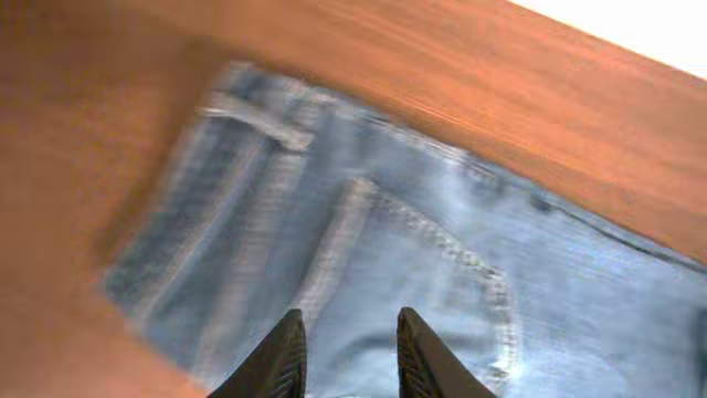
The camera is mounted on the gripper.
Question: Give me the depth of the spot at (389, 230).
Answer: 28.3 centimeters

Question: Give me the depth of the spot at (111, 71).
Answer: 27.4 centimeters

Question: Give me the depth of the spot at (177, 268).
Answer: 25.2 centimeters

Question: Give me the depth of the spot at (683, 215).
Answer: 33.1 centimeters

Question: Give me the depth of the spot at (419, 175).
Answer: 29.6 centimeters

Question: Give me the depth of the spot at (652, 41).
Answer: 34.8 centimeters

